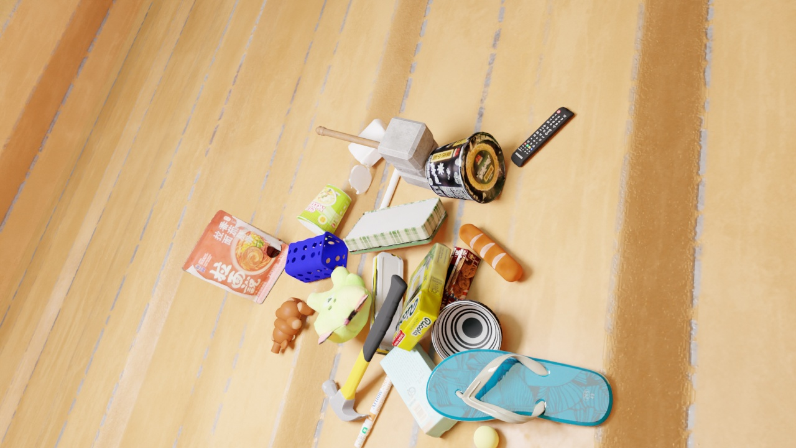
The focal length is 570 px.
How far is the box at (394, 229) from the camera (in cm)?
118.8
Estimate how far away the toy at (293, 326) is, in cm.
128.5
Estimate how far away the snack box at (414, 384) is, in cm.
102.3
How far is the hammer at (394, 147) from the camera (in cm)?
124.4
